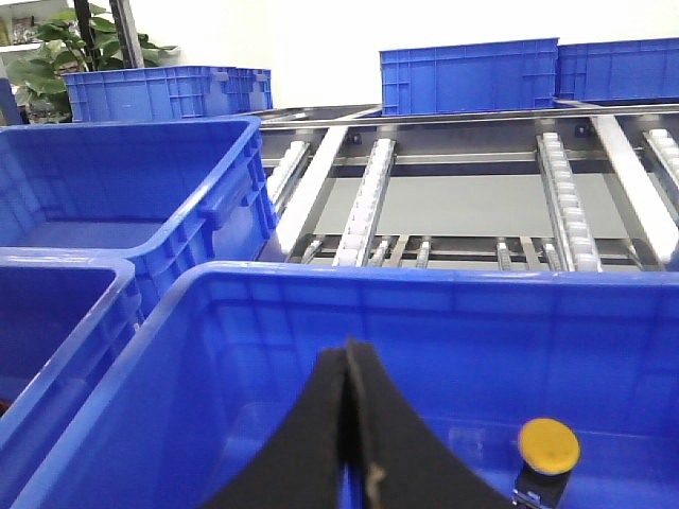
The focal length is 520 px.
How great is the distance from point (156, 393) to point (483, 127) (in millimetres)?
831

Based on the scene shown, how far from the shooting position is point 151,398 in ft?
1.192

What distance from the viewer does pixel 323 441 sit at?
77 millimetres

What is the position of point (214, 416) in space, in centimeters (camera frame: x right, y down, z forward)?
(-10.6, 15.2, 45.8)

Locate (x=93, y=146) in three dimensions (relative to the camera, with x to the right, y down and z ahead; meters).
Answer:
(-0.361, -0.142, 0.785)

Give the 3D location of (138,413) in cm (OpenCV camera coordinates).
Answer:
(-13.1, 11.3, 35.0)

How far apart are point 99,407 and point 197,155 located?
496 millimetres

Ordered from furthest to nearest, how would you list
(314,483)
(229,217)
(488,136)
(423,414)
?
(488,136) → (229,217) → (423,414) → (314,483)

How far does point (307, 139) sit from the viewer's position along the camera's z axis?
1072mm

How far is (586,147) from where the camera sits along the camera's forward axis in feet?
3.238

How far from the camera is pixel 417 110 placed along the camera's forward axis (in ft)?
4.623

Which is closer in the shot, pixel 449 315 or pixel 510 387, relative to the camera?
pixel 449 315

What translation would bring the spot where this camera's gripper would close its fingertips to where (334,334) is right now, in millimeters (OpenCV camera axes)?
(-4, 45, 317)

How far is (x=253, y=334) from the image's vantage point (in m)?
0.454

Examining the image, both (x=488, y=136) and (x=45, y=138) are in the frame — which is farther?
(x=488, y=136)

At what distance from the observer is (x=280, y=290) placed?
41.8 cm

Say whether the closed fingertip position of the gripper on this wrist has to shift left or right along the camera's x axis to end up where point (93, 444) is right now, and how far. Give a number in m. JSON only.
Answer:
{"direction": "left", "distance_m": 0.145}

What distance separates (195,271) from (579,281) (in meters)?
0.288

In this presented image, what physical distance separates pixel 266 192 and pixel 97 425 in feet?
1.513

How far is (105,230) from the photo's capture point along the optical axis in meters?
0.831

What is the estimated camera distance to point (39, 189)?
84.9 centimetres

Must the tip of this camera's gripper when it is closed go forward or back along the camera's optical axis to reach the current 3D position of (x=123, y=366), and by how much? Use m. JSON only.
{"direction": "forward", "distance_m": 0.231}

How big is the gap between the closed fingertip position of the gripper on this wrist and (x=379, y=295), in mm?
285

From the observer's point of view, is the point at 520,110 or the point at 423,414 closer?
the point at 423,414

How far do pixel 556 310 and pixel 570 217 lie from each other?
389 mm

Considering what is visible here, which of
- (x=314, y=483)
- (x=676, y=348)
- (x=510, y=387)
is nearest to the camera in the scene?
(x=314, y=483)

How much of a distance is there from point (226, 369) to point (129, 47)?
190.5 centimetres
